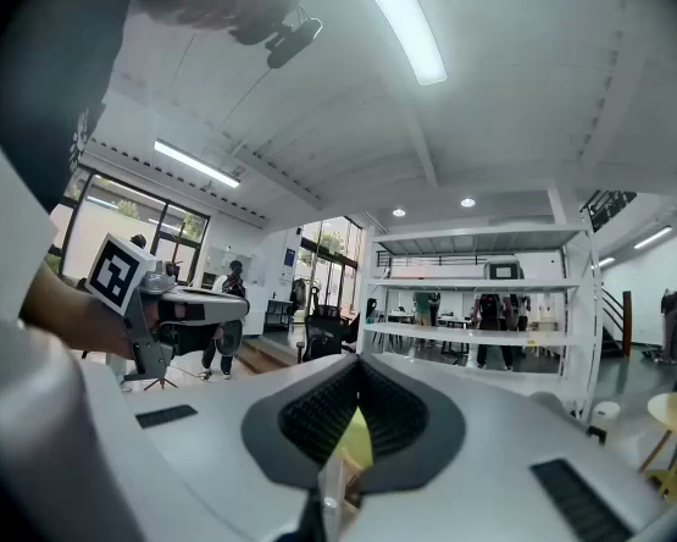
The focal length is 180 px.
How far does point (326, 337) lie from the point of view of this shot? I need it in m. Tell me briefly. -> Somewhere near 2.20 meters.
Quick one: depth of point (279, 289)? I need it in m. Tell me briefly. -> Approximately 4.74 meters.
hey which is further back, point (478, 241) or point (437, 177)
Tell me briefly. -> point (437, 177)
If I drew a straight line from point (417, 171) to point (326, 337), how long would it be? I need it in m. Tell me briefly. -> Straight line: 2.37 meters.
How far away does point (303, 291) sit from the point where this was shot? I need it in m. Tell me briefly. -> Roughly 5.17 meters from the viewpoint.
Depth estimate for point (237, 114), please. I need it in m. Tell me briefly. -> Roughly 1.46 meters.
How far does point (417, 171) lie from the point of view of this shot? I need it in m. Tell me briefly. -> It's 2.02 meters away.
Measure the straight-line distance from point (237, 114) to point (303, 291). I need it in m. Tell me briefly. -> Close to 4.30 meters.
